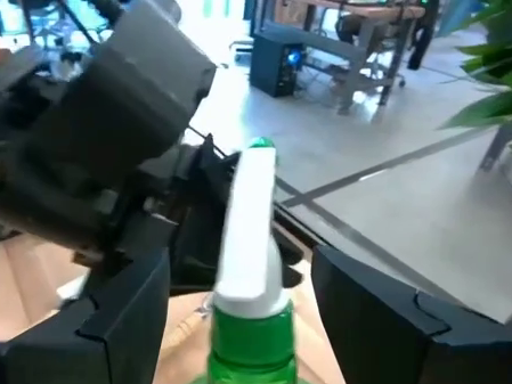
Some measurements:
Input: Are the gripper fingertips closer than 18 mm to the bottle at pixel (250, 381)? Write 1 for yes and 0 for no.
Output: 0
